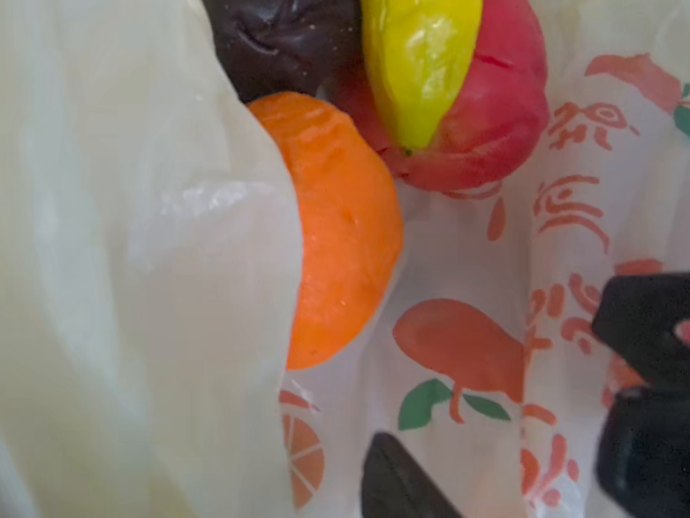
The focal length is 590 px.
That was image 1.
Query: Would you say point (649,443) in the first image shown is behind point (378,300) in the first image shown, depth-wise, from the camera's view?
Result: no
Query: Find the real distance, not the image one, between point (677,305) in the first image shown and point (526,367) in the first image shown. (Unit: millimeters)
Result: roughly 36 mm
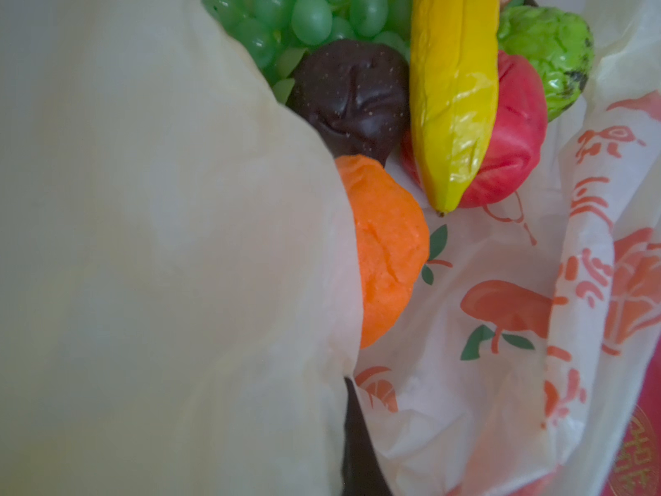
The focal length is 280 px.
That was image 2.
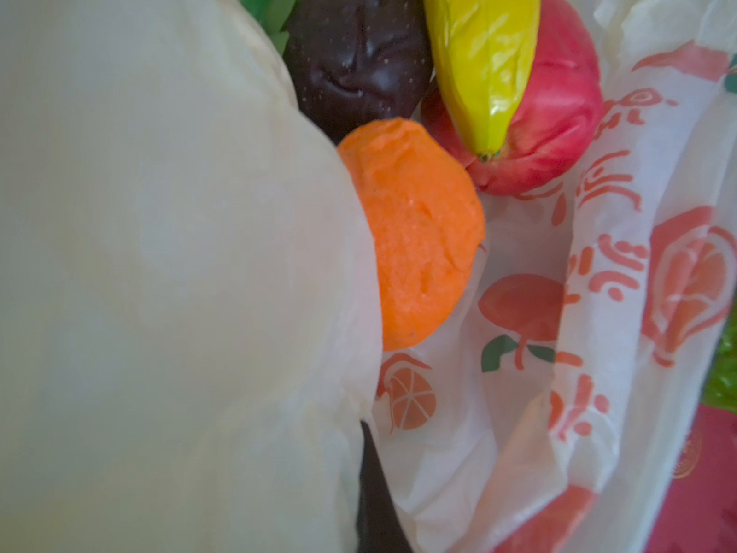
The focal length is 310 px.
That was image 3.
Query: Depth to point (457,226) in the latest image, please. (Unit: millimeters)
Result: roughly 90 mm
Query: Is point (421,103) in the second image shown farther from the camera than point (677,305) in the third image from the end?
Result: no
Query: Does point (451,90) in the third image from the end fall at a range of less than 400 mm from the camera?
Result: yes
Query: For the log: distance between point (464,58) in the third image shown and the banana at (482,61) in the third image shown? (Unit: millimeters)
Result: roughly 6 mm
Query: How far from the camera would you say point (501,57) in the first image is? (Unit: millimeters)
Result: roughly 192 mm
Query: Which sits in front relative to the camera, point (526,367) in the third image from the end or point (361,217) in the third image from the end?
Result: point (361,217) in the third image from the end
